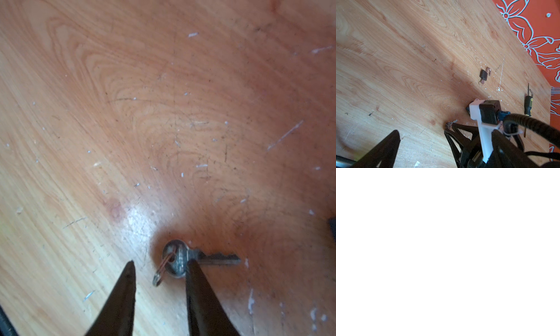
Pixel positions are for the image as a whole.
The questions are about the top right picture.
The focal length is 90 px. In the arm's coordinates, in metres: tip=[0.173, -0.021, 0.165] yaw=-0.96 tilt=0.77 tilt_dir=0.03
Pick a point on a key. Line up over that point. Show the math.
Key: pixel (447, 125)
Spot straight below the gripper: (413, 112)
Error right in the picture ≈ 0.096 m
Error up in the picture ≈ -0.039 m
Picture right, in the arm's axes = (cos(yaw), sin(yaw)) = (cos(-0.96), sin(-0.96)) = (0.574, -0.819)
Picture up, in the arm's axes = (-sin(yaw), cos(yaw)) = (0.819, 0.574)
Move = error right × picture right + error up × picture up = 0.096 × (0.574, -0.819) + (-0.039) × (0.819, 0.574) = (0.023, -0.101) m
New position = tip + move = (0.173, -0.021) + (0.023, -0.101) = (0.196, -0.122) m
Length of the move = √(0.023² + (-0.101)²) = 0.104 m
Lined up already (within 0.02 m)? 0.104 ≥ 0.02, so no
